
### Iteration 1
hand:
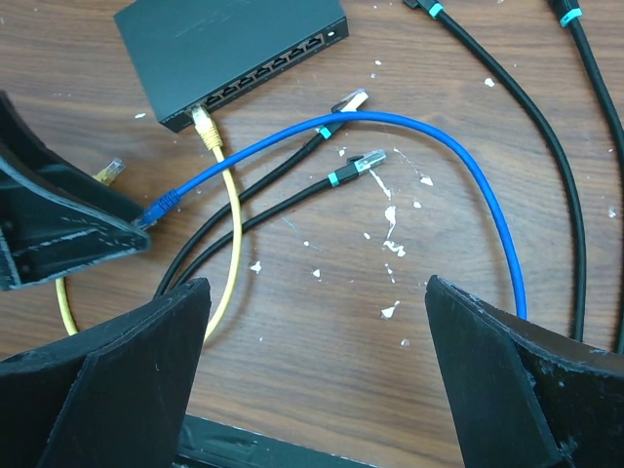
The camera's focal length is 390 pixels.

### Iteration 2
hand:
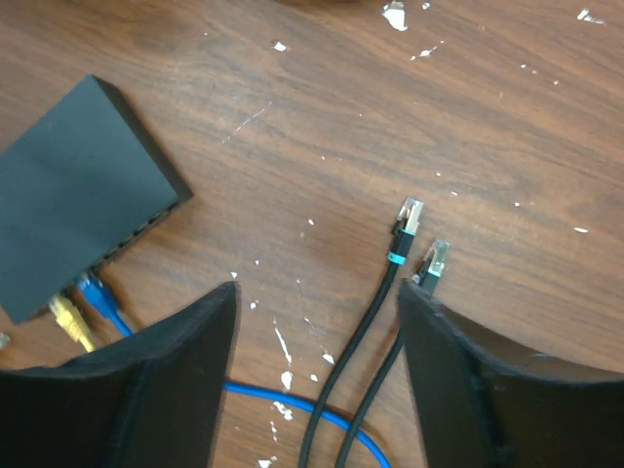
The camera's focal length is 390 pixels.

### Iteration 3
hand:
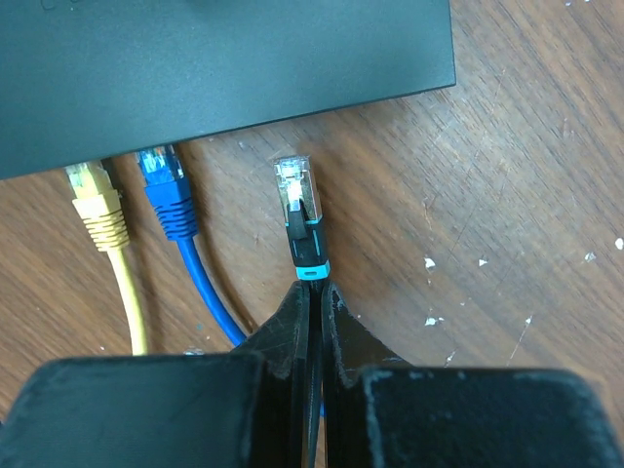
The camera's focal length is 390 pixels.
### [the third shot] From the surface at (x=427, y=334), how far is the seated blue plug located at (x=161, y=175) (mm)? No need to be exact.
120 mm

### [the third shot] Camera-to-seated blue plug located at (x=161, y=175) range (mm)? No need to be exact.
134 mm

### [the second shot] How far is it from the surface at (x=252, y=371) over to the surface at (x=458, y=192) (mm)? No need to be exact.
193 mm

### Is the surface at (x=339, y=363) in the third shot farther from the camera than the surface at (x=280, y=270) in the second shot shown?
No

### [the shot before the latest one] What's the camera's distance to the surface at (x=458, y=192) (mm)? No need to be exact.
253 mm

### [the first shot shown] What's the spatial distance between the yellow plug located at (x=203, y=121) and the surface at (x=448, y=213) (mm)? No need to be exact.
193 mm

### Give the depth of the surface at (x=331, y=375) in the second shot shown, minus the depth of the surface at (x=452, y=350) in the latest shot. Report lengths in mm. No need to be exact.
107 mm

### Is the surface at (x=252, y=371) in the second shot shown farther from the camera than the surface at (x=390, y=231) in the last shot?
Yes

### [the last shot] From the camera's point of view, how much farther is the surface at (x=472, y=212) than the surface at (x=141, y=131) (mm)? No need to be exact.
20 mm

